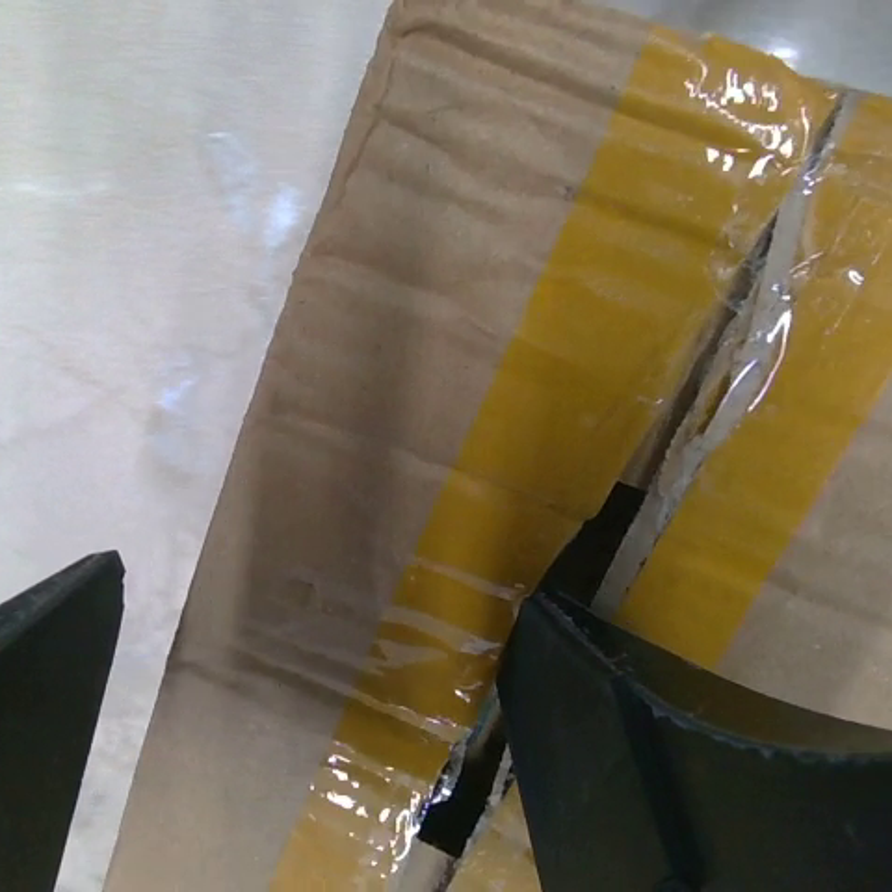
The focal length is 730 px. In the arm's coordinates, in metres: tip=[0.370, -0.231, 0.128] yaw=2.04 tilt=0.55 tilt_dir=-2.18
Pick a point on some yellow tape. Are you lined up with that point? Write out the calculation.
Yellow tape: pixel (714, 121)
Going straight down, the gripper lands at: (300, 571)
Error right in the picture ~ 0.064 m
Error up in the picture ~ 0.084 m
Picture right, in the arm's axes = (cos(yaw), sin(yaw)) = (cos(2.04), sin(2.04)) = (-0.452, 0.892)
Picture up, in the arm's axes = (-sin(yaw), cos(yaw)) = (-0.892, -0.452)
Move = error right * picture right + error up * picture up = 0.064 * (-0.452, 0.892) + 0.084 * (-0.892, -0.452) = (-0.104, 0.019) m
New position = tip + move = (0.370, -0.231) + (-0.104, 0.019) = (0.266, -0.212) m
Length of the move = sqrt((-0.104)**2 + 0.019**2) = 0.106 m
Lined up (within 0.02 m)? 0.106 >= 0.02, so no
